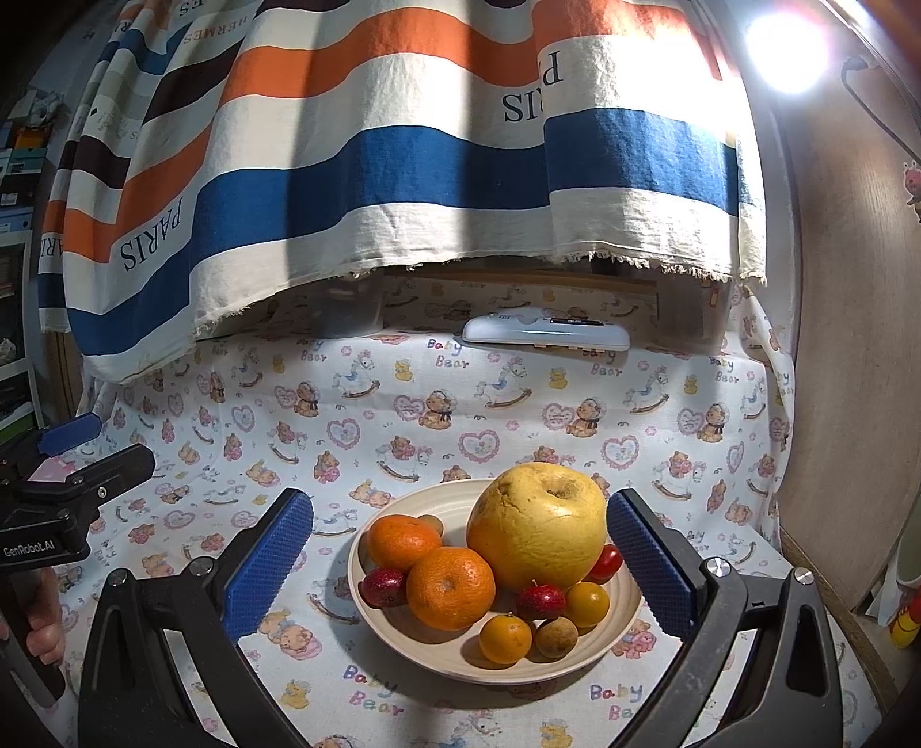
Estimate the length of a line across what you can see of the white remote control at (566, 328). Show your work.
Physical size ~ 13.4 cm
Endpoints: (467, 322), (628, 333)
Size in the image = sqrt((628 - 467)**2 + (333 - 322)**2) = 161 px
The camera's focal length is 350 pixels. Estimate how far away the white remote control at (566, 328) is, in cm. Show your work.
Distance = focal length * physical size / size in the image = 350 * 13.4 / 161 = 29.1 cm
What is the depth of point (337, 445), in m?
0.336
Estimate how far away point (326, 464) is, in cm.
33.8
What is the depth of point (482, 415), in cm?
30.8
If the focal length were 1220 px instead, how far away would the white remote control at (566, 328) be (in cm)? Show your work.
Distance = focal length * physical size / size in the image = 1220 * 13.4 / 161 = 101.5 cm
